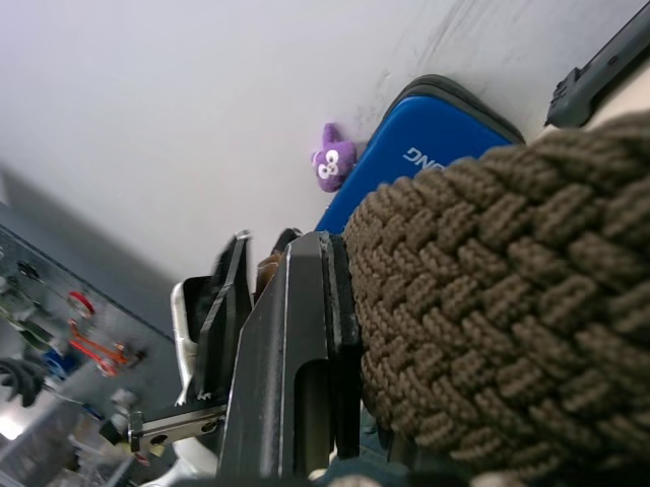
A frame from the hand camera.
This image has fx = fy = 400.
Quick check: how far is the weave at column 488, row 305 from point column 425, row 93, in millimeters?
528 mm

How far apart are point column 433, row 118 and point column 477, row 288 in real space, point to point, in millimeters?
520 mm

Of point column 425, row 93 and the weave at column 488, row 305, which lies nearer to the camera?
the weave at column 488, row 305

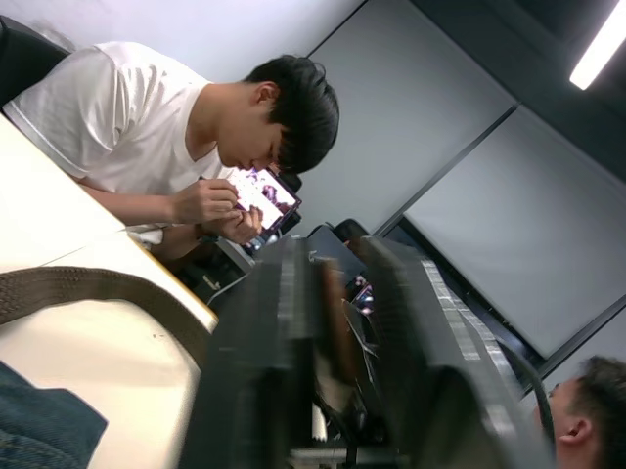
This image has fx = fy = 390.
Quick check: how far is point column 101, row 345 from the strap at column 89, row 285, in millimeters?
61 mm

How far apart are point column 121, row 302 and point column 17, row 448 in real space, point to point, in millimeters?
195 mm

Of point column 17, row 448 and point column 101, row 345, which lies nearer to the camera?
point column 17, row 448

